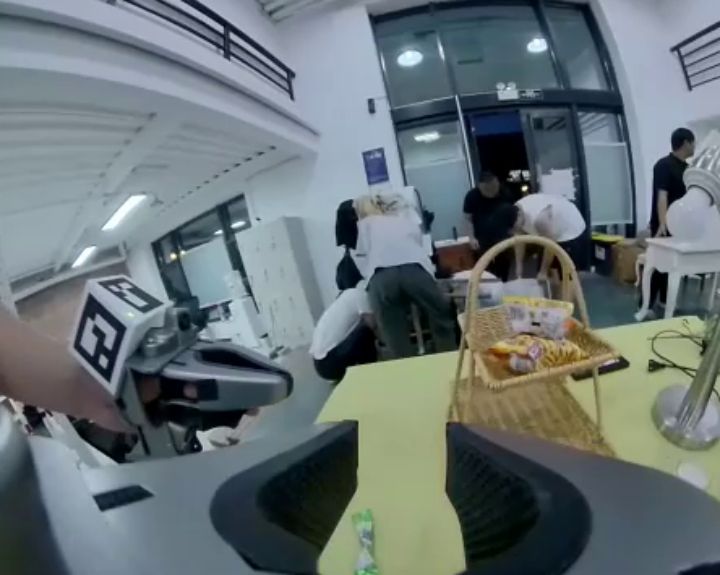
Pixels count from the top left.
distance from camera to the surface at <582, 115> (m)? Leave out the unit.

2.210

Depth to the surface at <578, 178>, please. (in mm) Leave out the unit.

2462

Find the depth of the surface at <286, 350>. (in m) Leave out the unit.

3.490

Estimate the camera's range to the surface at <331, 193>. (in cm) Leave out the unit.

328.6

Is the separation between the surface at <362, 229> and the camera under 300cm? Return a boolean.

true

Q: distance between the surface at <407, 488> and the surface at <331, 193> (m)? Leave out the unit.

3.407

